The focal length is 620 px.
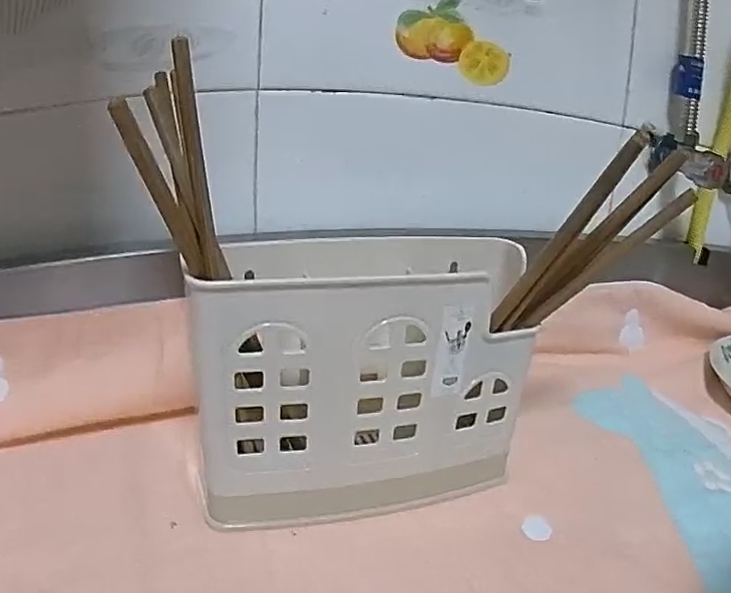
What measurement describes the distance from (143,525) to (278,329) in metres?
0.141

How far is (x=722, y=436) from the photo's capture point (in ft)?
1.499

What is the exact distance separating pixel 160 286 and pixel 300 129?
15.0cm

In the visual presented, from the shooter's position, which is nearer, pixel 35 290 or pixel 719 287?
pixel 35 290

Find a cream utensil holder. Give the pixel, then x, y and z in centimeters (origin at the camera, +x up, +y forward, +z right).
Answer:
[362, 399], at (-5.2, 31.1, -0.1)

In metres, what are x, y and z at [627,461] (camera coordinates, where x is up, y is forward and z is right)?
(-0.112, 0.412, 0.193)

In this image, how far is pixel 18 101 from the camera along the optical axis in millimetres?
361

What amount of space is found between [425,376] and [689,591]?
19.8cm

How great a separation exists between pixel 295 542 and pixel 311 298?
134 mm

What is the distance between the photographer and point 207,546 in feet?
0.986

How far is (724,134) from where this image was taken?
1.808 feet

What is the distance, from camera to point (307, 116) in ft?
1.440

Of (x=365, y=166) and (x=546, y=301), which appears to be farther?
(x=365, y=166)

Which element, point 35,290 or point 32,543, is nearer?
point 32,543

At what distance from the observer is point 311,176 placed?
456 mm

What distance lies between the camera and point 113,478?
0.347m

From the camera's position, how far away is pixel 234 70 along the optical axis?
0.409 metres

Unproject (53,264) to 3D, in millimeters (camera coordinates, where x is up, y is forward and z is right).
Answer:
(30, 383, -209)
